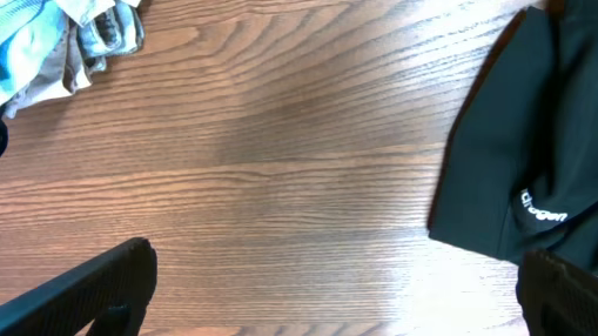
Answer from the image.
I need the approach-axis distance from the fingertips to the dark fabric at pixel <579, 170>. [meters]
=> 0.153m.
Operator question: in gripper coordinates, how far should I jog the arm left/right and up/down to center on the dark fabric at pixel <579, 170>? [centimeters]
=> 16.8cm right, then 7.3cm down.
